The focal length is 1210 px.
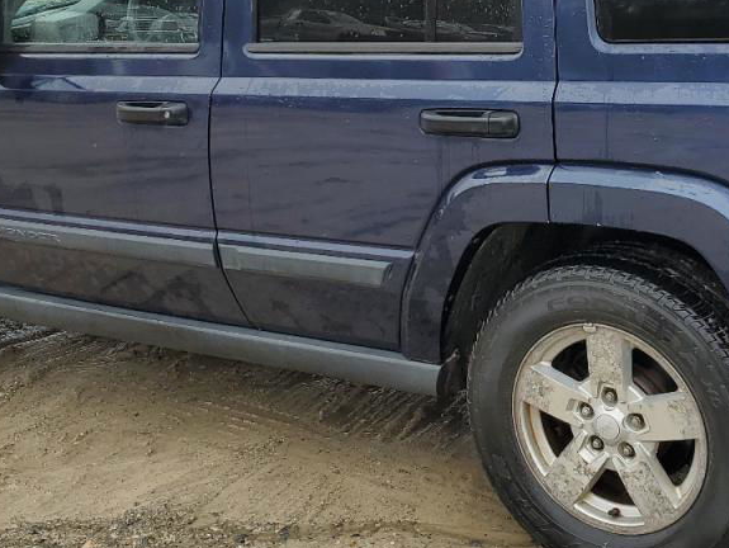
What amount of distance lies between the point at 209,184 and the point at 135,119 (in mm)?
311

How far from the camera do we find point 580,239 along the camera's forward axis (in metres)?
3.02

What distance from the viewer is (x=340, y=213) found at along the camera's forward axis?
3.25 metres

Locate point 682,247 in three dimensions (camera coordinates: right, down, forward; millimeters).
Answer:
(750, -59, 2800)

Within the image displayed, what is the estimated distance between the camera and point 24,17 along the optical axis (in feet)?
13.1

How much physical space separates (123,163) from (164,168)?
162 mm

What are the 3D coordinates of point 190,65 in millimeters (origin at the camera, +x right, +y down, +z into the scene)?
(-492, -597, 3497)

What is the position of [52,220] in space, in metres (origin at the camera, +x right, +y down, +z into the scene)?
(-0.97, -0.18, 3.94)

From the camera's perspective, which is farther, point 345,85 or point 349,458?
point 349,458

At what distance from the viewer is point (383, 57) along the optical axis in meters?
3.09

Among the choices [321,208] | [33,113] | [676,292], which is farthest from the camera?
[33,113]

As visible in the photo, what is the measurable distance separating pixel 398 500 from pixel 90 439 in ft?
3.79

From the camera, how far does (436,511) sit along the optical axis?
344 cm

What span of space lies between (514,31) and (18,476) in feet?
6.99

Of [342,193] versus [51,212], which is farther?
[51,212]

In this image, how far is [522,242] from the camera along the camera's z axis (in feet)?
10.1

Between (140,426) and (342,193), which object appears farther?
(140,426)

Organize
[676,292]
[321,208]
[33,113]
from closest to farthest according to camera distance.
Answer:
[676,292] → [321,208] → [33,113]

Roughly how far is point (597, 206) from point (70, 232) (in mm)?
1845

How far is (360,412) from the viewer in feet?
13.4

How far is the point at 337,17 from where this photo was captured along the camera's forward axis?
320cm

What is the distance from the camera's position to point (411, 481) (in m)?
3.62

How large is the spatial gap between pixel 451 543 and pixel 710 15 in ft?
5.08
